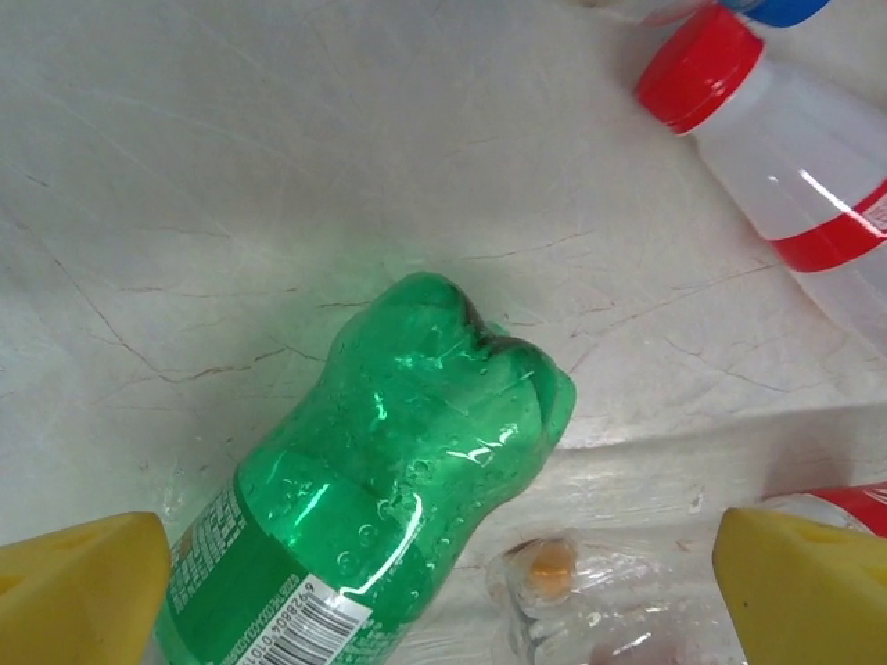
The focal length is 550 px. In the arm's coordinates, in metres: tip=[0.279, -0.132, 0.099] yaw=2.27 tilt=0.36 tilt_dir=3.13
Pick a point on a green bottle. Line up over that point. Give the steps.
Green bottle: pixel (395, 471)
Where the gripper would land: (411, 477)
Error right in the image ≈ -0.003 m
Error up in the image ≈ 0.001 m
Image right, in the arm's axes = (cos(yaw), sin(yaw)) = (cos(2.27), sin(2.27)) = (-0.644, 0.765)
Image up, in the arm's axes = (-sin(yaw), cos(yaw)) = (-0.765, -0.644)
Move = error right × image right + error up × image up = -0.003 × (-0.644, 0.765) + 0.001 × (-0.765, -0.644) = (0.001, -0.003) m
Target = tip + move = (0.279, -0.132) + (0.001, -0.003) = (0.280, -0.135) m
Length of the move = √(0.001² + (-0.003)²) = 0.003 m
Already lined up (within 0.02 m)? 0.003 < 0.02, so yes
